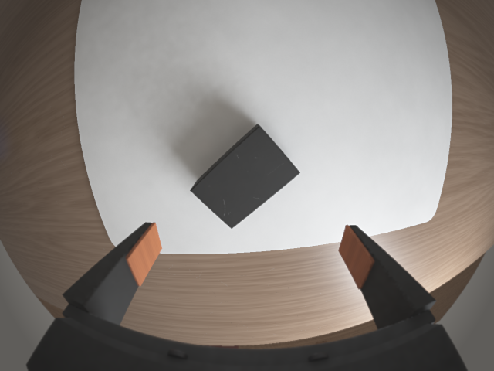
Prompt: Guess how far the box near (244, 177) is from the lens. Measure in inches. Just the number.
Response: 5

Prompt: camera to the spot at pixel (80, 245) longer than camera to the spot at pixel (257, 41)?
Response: Yes

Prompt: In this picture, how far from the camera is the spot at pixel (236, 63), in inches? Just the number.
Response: 5

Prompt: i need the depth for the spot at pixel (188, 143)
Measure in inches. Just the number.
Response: 6

